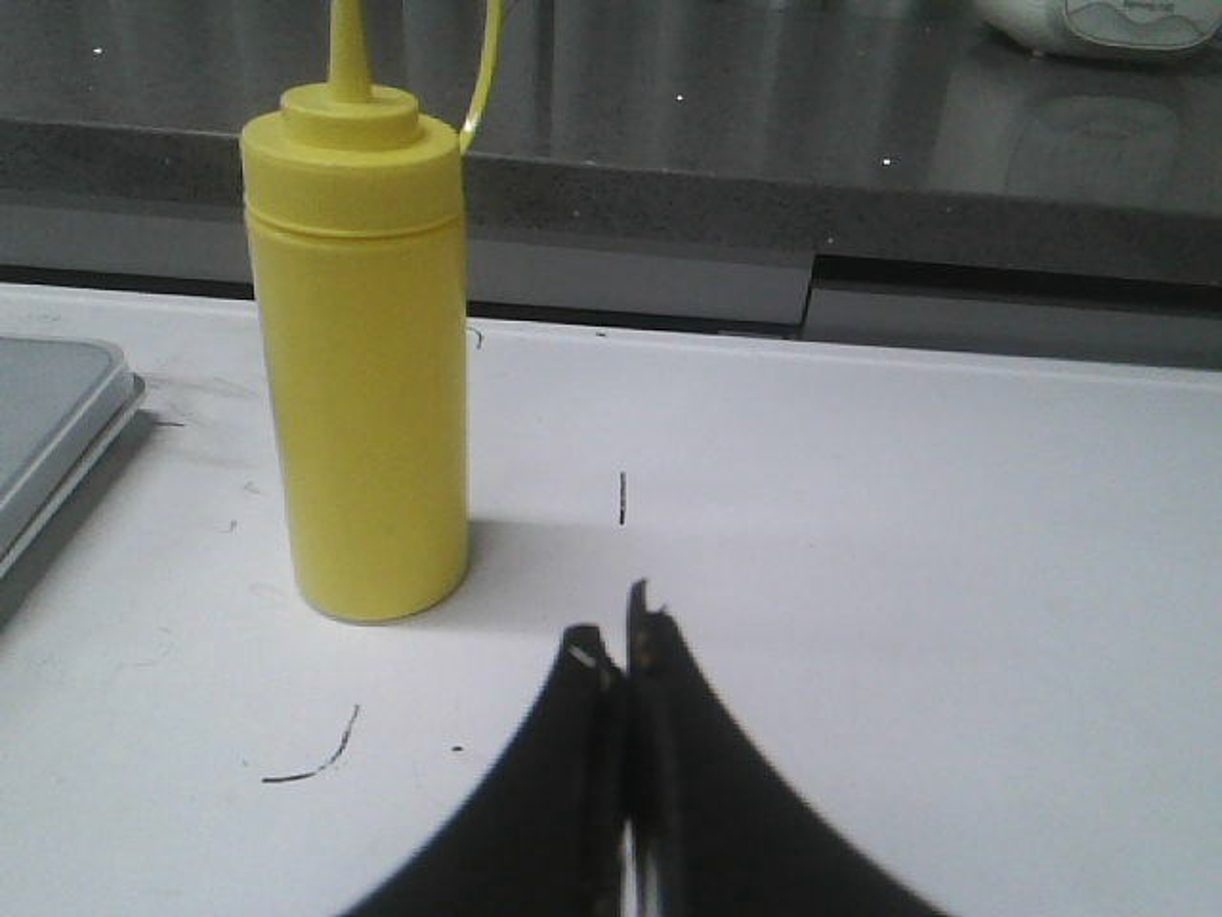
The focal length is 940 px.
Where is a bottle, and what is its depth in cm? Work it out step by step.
Pixel: (354, 176)
Endpoints: (259, 318), (465, 302)
Span in pixels = sqrt((465 - 259)**2 + (318 - 302)**2) = 207 px
Real span ~ 6.0 cm
Distance from the camera = focal length * real span / span in pixels = 940 * 6.0 / 207 = 27.2 cm
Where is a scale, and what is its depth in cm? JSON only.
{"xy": [69, 392], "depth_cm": 38.0}
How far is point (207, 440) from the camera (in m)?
0.421
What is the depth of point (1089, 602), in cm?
37.1
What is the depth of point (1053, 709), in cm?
32.3
